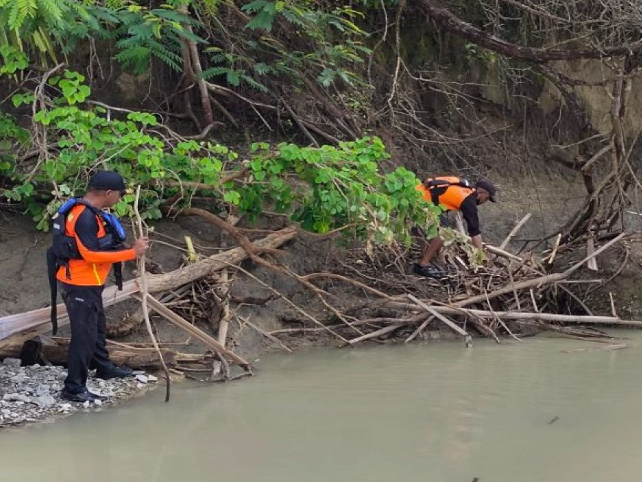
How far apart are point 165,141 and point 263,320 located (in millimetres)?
1869

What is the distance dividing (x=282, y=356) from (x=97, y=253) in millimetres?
2538

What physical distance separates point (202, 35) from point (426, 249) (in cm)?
321

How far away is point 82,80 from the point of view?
8.21 meters

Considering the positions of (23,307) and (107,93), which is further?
(107,93)

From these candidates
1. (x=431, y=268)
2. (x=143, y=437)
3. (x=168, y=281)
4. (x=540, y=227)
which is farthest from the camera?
(x=540, y=227)

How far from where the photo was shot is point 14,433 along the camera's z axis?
6.04 metres

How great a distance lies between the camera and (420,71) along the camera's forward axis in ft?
38.9

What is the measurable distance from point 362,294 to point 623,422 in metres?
3.50

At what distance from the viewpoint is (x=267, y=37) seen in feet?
32.7

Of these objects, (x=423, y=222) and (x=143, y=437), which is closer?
(x=143, y=437)

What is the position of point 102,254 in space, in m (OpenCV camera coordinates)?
(-1.43, 0.09, 6.37)

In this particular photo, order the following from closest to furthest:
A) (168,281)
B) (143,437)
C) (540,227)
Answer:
(143,437) → (168,281) → (540,227)

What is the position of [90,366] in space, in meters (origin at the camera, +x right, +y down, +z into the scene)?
(-1.72, 0.94, 7.27)

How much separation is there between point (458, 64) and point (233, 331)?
17.8 ft

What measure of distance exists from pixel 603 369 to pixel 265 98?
463cm

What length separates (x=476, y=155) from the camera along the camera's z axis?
12.3 metres

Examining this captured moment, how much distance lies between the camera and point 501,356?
335 inches

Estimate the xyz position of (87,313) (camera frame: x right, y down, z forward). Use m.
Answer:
(-1.58, 0.49, 6.59)

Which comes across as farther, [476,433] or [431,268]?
[431,268]

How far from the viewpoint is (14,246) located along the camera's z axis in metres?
8.60

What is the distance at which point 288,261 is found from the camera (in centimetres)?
945

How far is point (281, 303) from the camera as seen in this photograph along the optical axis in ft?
29.6
